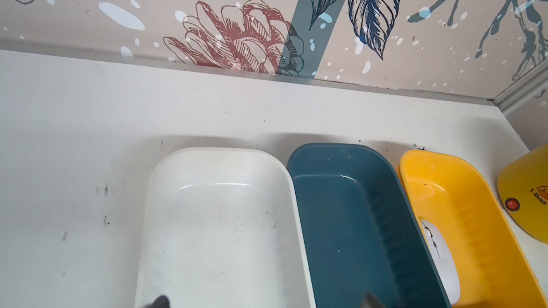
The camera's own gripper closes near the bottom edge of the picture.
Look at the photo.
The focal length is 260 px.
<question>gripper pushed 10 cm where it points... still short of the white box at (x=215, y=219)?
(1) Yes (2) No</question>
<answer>(1) Yes</answer>
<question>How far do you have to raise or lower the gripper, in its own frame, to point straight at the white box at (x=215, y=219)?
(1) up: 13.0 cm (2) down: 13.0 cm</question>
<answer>(2) down: 13.0 cm</answer>
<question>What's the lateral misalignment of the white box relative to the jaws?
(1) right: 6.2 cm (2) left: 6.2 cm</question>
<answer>(2) left: 6.2 cm</answer>
